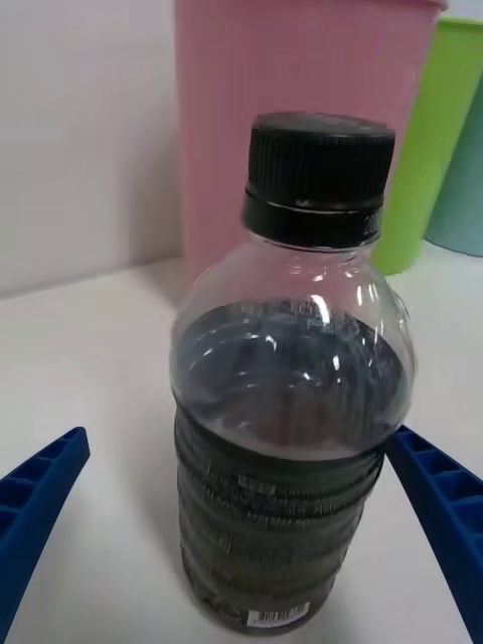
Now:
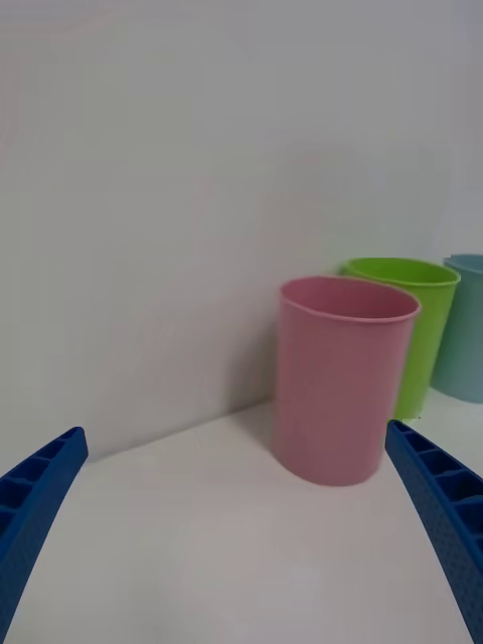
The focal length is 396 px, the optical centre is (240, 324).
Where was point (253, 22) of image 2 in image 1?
out of view
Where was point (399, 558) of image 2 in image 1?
hidden
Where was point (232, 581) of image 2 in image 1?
[75, 501]
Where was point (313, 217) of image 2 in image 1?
out of view
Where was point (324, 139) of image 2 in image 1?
out of view
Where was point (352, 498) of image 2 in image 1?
hidden
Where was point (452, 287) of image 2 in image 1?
out of view
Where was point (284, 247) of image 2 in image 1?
out of view
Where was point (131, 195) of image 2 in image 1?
out of view
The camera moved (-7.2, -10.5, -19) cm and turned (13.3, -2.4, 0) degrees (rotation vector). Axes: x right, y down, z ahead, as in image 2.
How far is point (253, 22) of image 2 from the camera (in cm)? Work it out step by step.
Match in image 1: out of view, so can't triangulate
Depth by eye ≈ 43.9 cm
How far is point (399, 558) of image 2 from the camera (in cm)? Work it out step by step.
Match in image 1: hidden, so can't triangulate
Depth by eye ≈ 39.8 cm
